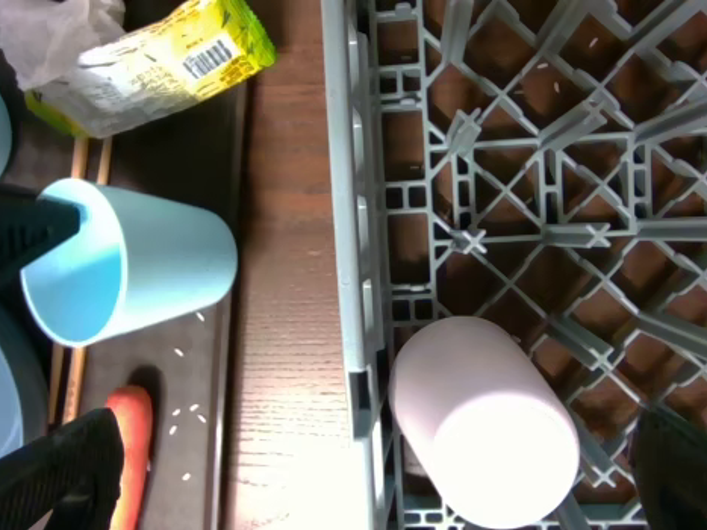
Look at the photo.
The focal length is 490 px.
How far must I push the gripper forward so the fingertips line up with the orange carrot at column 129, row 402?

17.0 cm along the approach axis.

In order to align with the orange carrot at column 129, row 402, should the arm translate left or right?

My answer: left.

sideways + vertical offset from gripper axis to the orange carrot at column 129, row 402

You'd move 15.8 cm left and 13.0 cm down.

